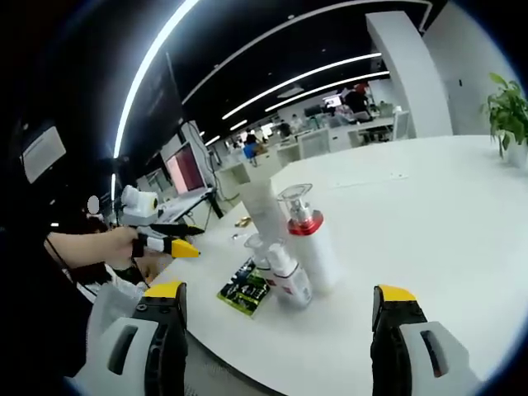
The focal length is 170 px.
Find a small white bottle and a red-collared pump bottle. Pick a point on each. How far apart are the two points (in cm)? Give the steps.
Small white bottle: pixel (290, 275), depth ≈ 19.9 cm
Red-collared pump bottle: pixel (310, 238), depth ≈ 19.4 cm
Difference in the image plane ≈ 5.2 cm
Depth difference = 19.9 − 19.4 = 0.5 cm
Straight-line distance = √(difference in the image plane² + depth difference²) = √(5.2² + 0.5²) = 5.2 cm
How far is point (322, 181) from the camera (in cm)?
67.9
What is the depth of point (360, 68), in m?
3.41
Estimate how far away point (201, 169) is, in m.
0.75
